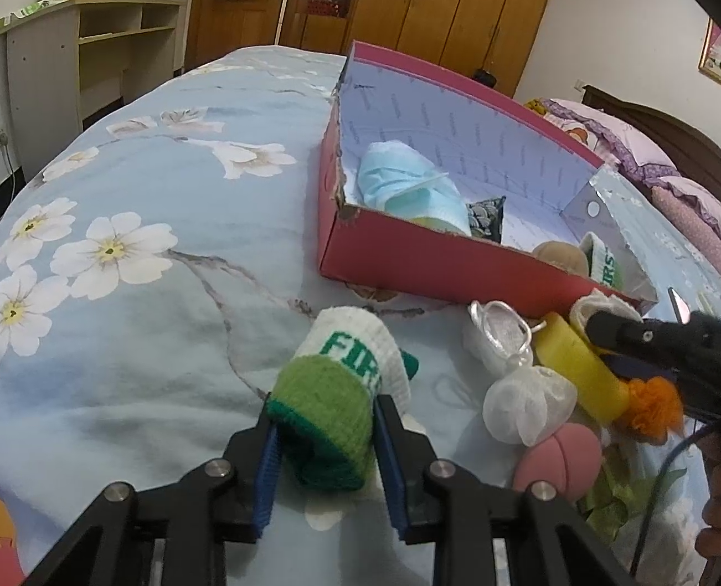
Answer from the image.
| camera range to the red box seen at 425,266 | 16.3 centimetres |
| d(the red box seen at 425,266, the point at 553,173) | 24.4 centimetres |
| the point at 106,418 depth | 9.4 centimetres |
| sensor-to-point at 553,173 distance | 29.7 centimetres |
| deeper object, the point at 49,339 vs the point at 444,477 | the point at 49,339 |
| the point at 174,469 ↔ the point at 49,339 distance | 8.2 centimetres |
